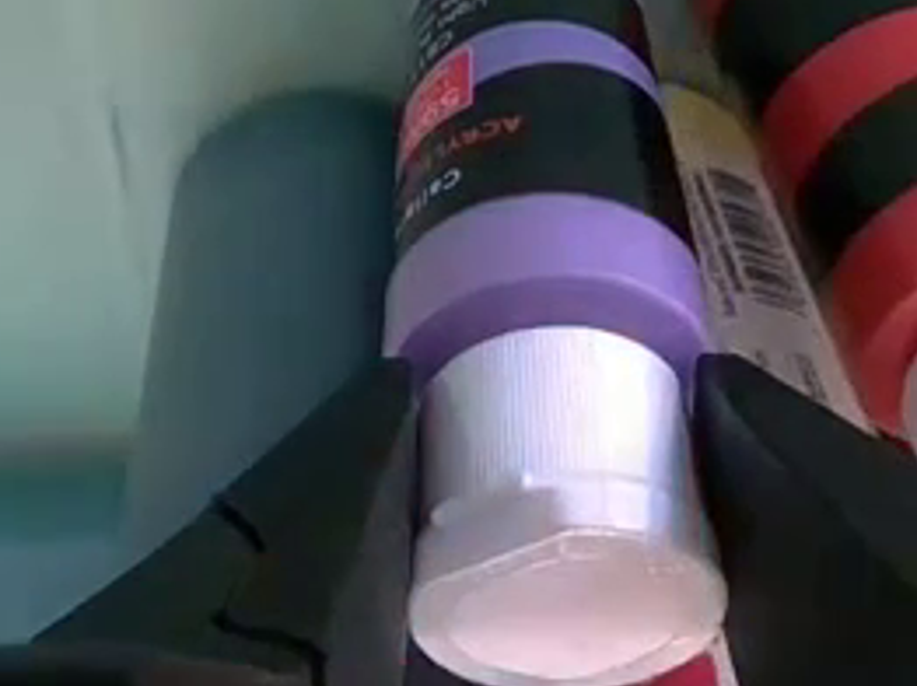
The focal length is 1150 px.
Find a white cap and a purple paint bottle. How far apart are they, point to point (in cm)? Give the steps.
White cap: at (565, 558), depth ≈ 9.1 cm
Purple paint bottle: at (540, 313), depth ≈ 10.5 cm
Offset in the image plane ≈ 1.9 cm
Depth offset = 10.5 - 9.1 = 1.4 cm
Straight-line distance = sqrt(offset in the image plane^2 + depth offset^2) = sqrt(1.9^2 + 1.4^2) = 2.4 cm
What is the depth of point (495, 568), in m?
0.092
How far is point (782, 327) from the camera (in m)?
0.134
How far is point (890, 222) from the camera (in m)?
0.117
